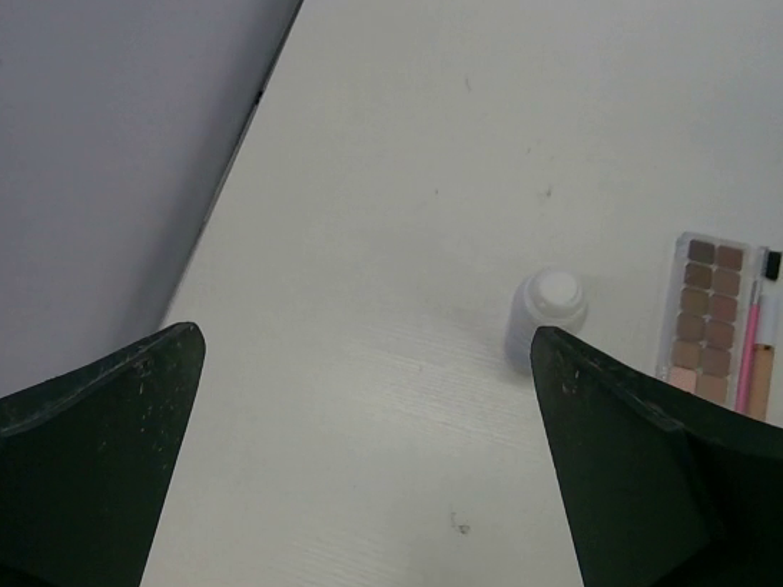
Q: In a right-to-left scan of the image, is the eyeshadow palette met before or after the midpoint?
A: before
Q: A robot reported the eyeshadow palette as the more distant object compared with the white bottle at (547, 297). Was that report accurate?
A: yes
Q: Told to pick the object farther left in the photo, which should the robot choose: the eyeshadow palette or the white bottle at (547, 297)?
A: the white bottle
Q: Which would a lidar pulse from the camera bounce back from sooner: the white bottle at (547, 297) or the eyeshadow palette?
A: the white bottle
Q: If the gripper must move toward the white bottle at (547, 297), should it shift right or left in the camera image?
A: right
